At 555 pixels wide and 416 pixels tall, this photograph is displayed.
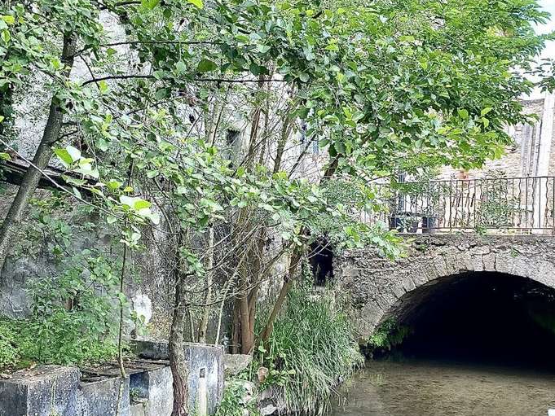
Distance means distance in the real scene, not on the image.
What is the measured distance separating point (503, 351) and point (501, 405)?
3737mm

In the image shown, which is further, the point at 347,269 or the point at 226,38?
the point at 347,269

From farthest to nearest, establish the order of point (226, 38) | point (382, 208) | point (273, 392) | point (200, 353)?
point (273, 392) → point (200, 353) → point (382, 208) → point (226, 38)

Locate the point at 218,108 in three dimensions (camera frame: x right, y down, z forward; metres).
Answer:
(-0.56, -0.93, 5.32)

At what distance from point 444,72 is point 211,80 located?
1505mm

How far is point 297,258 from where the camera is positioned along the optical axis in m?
6.39

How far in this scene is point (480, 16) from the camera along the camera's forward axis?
5673mm

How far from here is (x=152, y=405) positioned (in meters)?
4.38

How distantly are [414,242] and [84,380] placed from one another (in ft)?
17.8

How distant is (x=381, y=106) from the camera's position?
299 centimetres

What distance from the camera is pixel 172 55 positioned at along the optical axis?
3.07 meters

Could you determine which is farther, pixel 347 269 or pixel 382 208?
pixel 347 269

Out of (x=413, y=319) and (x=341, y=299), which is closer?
(x=341, y=299)

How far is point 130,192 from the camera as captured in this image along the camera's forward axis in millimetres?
2316

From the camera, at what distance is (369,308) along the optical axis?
8.43m

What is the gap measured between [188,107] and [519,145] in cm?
969

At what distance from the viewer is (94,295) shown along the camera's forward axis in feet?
14.2

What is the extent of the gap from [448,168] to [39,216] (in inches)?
434

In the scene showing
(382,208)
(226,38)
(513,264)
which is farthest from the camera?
(513,264)

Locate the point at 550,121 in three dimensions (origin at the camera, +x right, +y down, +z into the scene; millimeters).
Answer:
(6083, -1918, 12416)

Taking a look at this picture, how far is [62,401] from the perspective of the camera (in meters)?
3.61

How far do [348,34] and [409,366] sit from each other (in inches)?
254

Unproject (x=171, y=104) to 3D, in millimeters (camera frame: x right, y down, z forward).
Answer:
(-700, -683, 3758)
